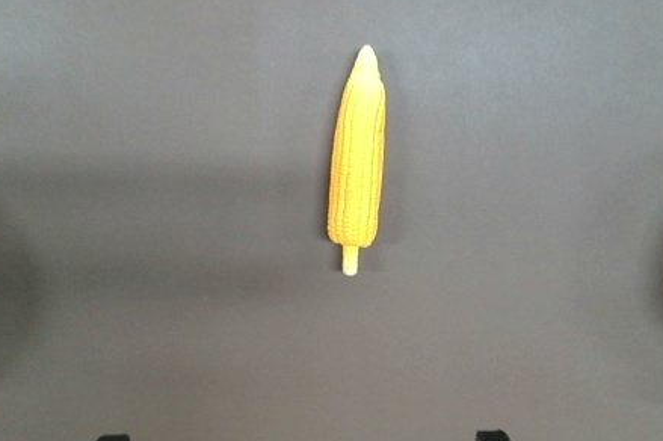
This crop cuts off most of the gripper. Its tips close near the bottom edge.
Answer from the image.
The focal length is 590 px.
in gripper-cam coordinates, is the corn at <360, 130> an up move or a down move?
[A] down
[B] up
B
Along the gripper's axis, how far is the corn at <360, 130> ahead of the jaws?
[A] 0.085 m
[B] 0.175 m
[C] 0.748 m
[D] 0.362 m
D
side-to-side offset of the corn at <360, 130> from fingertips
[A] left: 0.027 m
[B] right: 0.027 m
B
